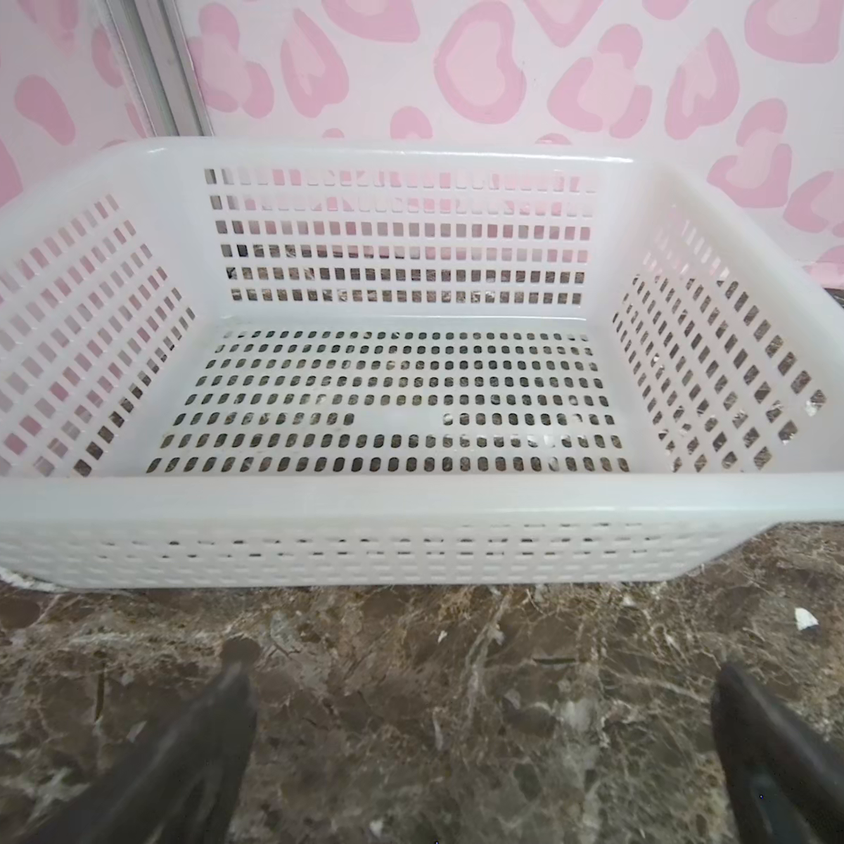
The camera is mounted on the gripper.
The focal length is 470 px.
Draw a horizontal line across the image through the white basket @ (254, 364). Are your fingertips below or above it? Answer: below
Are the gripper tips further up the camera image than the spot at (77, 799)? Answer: yes
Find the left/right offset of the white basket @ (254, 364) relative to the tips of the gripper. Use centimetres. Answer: left 14.1
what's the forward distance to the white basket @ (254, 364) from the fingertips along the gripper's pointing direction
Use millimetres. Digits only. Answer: 229
